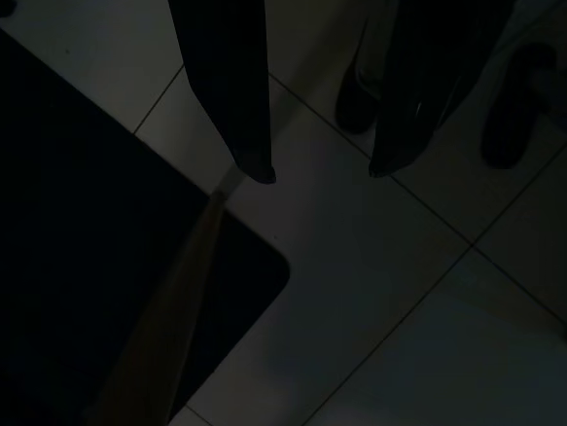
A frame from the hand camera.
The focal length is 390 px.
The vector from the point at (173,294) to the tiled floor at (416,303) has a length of 474 mm.
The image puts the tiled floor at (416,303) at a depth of 675 mm.
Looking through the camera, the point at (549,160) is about 610 mm away.
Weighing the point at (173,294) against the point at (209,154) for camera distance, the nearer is the point at (173,294).
